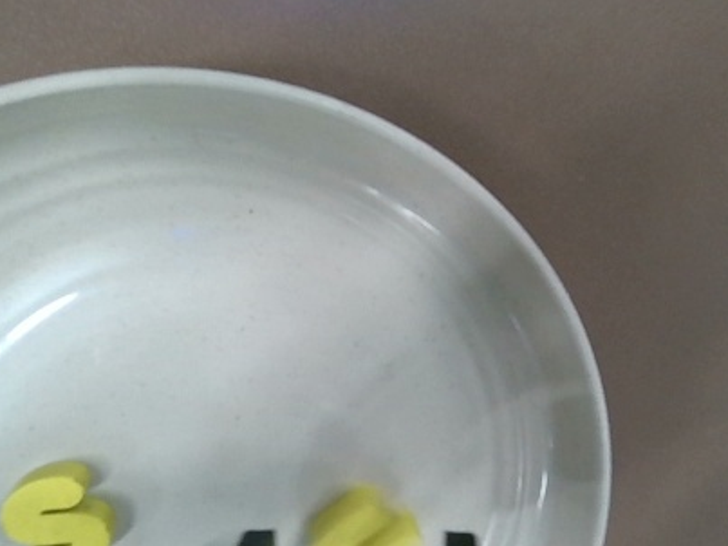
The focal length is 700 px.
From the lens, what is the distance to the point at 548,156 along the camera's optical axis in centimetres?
17.6

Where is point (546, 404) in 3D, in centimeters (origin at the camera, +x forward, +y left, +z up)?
(17.0, -4.6, -3.3)

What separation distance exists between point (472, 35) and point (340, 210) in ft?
0.175

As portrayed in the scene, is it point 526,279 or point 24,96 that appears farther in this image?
point 526,279

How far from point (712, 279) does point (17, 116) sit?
174 millimetres

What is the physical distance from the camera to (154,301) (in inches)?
6.21

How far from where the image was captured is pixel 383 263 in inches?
6.44

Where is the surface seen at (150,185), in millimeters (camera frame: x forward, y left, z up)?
(149, 44, 18)

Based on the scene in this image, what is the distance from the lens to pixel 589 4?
0.565 ft

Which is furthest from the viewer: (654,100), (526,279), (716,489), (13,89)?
(716,489)

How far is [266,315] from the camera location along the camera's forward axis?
6.42 inches

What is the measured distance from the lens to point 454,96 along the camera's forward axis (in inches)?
6.65

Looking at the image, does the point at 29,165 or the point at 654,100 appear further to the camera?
the point at 654,100

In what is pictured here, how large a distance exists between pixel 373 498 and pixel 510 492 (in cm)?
3.7

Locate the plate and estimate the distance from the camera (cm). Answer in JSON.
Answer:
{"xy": [369, 136], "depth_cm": 14.4}

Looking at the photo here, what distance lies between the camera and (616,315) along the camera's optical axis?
18.7 centimetres

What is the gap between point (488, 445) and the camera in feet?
0.579

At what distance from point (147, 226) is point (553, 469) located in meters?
0.114
